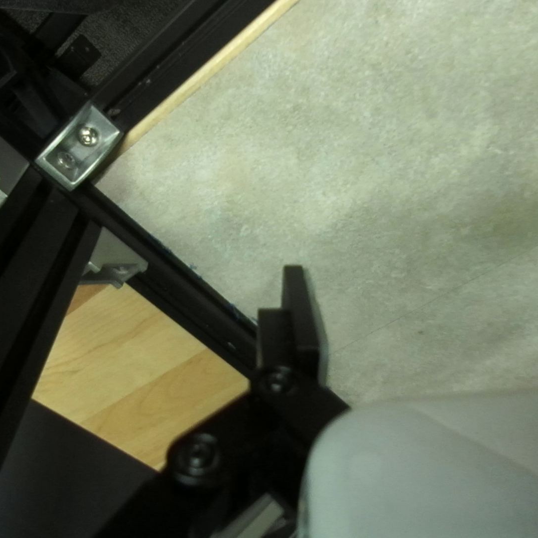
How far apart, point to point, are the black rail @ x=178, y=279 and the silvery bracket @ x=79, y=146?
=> 0.079 m
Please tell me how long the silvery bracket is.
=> 0.034 m
